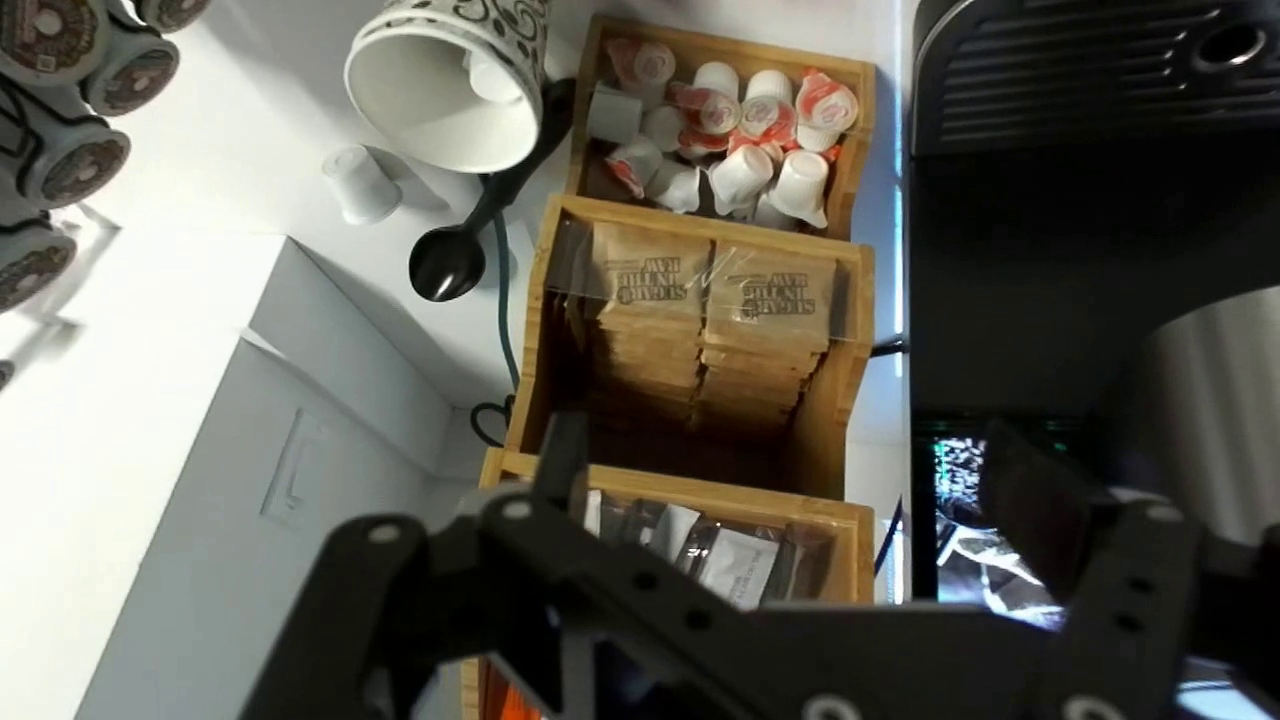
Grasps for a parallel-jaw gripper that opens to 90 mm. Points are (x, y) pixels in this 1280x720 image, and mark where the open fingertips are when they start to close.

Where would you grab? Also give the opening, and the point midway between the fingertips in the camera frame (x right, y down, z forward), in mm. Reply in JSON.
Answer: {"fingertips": [[403, 240], [494, 274]], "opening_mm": 85, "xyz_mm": [-178, -96, 668]}

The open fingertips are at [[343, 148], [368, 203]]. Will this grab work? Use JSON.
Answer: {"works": true}

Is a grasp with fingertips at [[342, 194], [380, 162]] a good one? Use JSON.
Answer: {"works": true}

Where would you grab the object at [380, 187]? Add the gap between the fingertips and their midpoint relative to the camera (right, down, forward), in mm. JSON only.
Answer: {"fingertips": [[316, 164], [373, 157]], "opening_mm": 59, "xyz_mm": [-230, -155, 561]}

